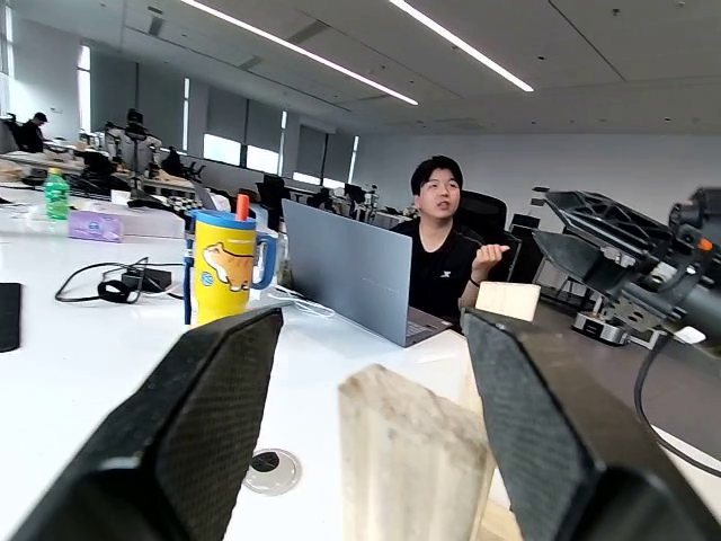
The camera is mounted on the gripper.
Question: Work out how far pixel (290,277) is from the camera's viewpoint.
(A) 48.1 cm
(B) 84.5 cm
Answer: (B)

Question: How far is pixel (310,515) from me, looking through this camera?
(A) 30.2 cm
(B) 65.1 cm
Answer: (A)

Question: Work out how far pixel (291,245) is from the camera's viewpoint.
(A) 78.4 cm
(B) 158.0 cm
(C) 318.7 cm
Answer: (A)

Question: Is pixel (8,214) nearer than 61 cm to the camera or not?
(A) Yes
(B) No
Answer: (B)

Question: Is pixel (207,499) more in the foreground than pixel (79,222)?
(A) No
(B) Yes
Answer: (B)

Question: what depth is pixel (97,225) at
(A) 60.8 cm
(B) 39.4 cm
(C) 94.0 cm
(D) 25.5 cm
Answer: (C)

